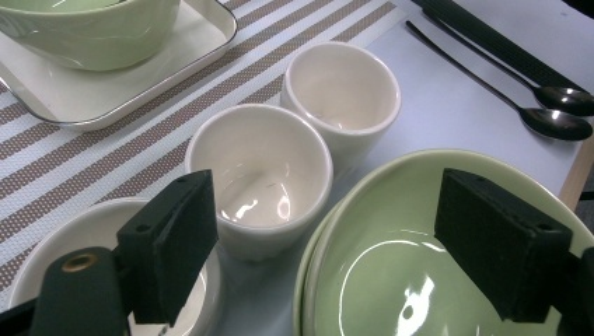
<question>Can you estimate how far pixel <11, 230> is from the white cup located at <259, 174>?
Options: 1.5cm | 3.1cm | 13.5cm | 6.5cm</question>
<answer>13.5cm</answer>
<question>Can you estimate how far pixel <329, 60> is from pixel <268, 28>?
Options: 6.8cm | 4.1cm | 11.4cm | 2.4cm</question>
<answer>11.4cm</answer>
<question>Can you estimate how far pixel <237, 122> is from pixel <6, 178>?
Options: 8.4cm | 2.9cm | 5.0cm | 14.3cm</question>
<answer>14.3cm</answer>
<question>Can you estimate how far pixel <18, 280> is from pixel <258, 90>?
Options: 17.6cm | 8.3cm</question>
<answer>17.6cm</answer>
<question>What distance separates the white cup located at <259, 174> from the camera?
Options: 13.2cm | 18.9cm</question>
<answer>18.9cm</answer>
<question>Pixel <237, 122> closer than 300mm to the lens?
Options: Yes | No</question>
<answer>Yes</answer>
